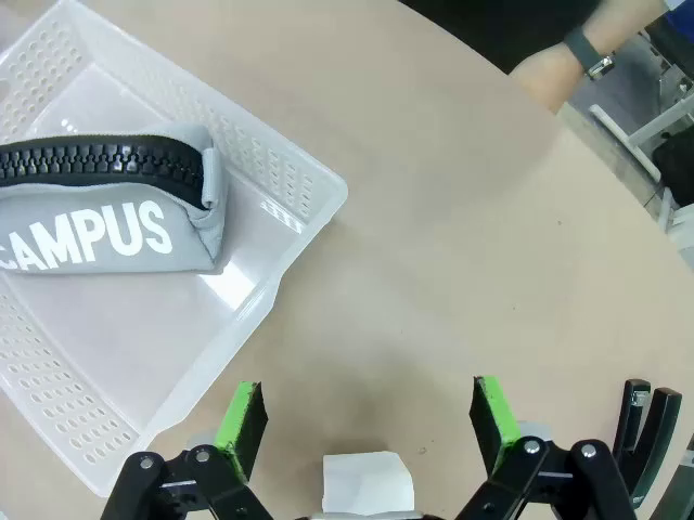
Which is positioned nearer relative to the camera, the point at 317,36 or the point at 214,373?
the point at 214,373

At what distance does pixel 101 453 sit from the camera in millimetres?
175

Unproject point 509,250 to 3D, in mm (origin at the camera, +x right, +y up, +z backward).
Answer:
(123, 13, -281)

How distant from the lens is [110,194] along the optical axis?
0.176 m

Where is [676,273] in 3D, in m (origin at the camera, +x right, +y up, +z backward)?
(0.341, -0.006, -0.304)

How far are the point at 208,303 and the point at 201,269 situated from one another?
0.082 feet

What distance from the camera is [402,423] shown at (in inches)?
9.85

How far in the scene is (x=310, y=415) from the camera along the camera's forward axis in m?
0.244

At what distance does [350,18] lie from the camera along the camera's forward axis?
30.4 centimetres

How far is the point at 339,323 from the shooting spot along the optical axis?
25.7 centimetres

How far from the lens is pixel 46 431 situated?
153 mm

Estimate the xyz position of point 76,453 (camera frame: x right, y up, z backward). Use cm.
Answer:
(-14.7, -10.0, -15.8)

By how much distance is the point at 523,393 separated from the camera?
0.263 metres

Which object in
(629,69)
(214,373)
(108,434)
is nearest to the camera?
(214,373)

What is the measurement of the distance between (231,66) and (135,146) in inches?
6.41

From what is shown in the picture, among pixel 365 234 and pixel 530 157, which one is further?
pixel 530 157

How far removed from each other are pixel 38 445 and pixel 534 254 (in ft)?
1.387

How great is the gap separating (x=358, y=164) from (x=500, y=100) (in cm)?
14.9

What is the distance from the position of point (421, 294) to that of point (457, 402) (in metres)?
0.081

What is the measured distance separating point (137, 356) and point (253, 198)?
5.37 inches

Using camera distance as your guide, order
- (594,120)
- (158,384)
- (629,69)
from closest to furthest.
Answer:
(158,384) → (594,120) → (629,69)

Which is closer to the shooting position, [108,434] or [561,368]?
[108,434]

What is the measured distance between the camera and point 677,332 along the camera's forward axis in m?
0.293
